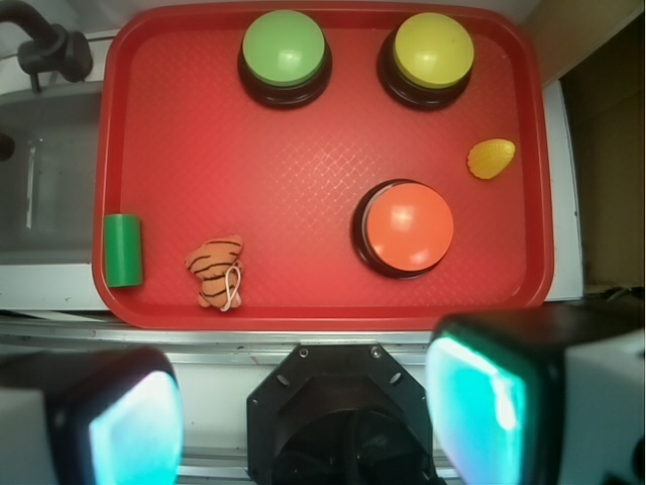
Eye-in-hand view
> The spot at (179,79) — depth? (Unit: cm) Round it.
Around 31 cm
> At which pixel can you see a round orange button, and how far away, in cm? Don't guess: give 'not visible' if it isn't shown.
(407,225), 26 cm
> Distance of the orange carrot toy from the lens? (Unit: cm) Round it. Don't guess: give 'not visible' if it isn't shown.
not visible
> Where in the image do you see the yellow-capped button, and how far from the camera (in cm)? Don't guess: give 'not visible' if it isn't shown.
(433,49), 27 cm
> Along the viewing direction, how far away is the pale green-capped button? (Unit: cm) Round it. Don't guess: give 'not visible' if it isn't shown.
Around 27 cm
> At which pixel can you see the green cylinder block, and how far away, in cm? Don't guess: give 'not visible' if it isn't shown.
(124,250), 27 cm
